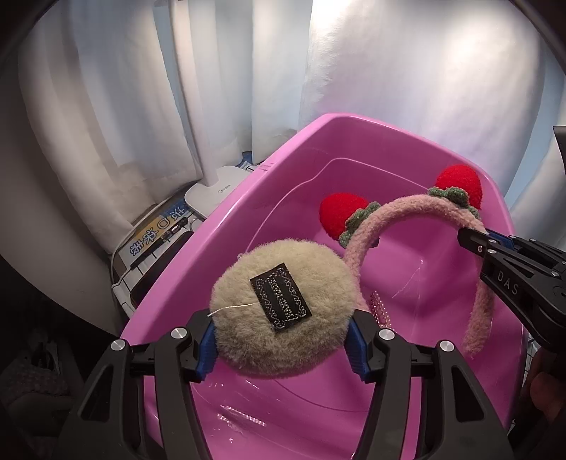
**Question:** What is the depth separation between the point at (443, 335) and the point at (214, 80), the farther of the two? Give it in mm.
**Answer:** 117 millimeters.

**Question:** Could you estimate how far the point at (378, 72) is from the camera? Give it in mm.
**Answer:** 207 millimeters.

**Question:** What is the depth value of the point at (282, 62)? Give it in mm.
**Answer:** 277 millimeters.

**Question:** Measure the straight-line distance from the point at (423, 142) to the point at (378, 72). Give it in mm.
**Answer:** 113 millimeters.

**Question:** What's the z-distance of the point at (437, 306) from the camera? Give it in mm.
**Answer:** 223 millimeters.

